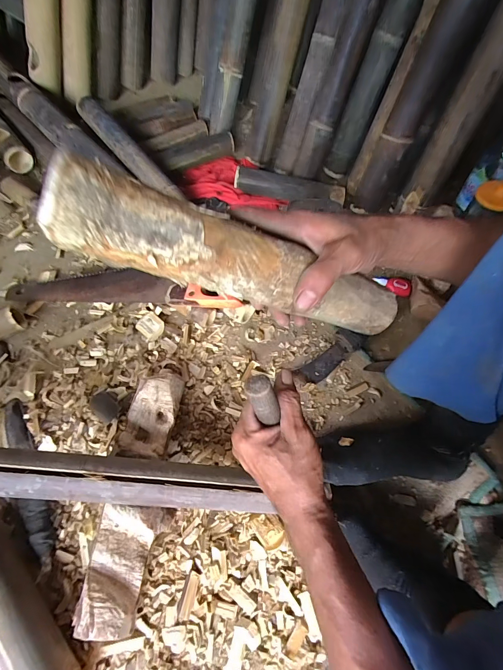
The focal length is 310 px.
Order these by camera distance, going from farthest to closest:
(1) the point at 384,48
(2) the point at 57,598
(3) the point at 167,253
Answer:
(1) the point at 384,48 > (2) the point at 57,598 > (3) the point at 167,253

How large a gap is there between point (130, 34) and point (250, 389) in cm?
121.9

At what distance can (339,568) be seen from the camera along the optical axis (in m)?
0.252

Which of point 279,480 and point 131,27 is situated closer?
point 279,480

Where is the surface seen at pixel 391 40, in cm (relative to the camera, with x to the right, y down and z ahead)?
(29.2, -61.4, 65.6)

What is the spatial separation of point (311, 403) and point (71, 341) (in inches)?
18.30

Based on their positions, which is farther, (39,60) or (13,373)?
(39,60)

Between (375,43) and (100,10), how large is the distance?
2.379 ft

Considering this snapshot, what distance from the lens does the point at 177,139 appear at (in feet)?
2.803

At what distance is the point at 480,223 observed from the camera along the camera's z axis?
12.36 inches

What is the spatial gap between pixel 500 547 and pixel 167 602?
45.9 centimetres

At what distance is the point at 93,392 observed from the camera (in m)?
0.554

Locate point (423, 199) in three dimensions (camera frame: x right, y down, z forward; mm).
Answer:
(368, -291, 675)

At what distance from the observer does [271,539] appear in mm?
448

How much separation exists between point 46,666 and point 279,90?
3.565 ft

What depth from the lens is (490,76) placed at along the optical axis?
0.537 meters

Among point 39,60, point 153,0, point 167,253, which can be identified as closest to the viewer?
point 167,253

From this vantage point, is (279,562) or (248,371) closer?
(279,562)

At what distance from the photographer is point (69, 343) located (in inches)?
23.55

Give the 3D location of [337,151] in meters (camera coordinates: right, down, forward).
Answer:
(0.218, -0.466, 0.797)

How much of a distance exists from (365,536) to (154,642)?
0.990 feet

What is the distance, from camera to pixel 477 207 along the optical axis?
0.684 metres

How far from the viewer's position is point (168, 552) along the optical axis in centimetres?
44.3
